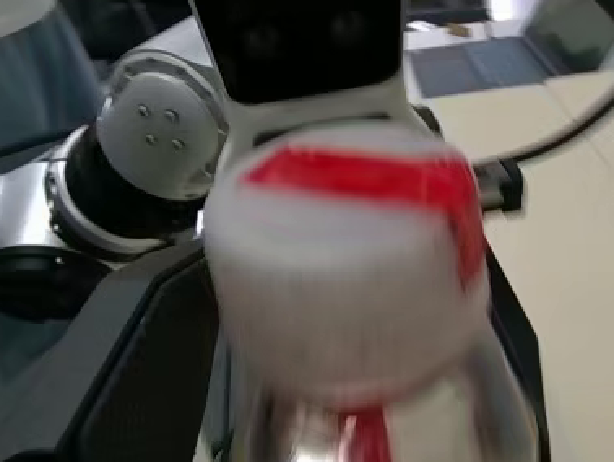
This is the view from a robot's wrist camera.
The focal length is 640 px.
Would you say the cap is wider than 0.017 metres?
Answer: yes
